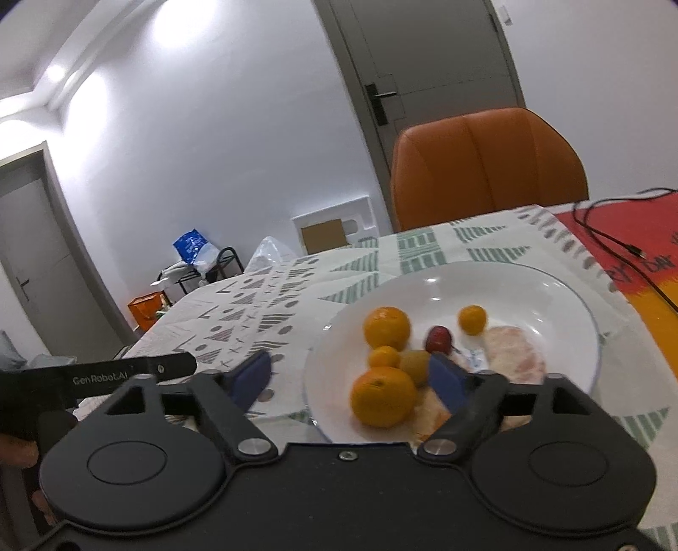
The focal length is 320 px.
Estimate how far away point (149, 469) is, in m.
0.042
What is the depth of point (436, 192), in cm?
65.5
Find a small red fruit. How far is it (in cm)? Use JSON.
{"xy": [439, 339], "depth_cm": 22.4}
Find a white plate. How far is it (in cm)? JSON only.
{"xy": [530, 293], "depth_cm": 22.4}
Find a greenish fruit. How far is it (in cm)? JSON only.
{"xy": [414, 363], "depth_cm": 21.1}
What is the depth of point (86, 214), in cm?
201.0
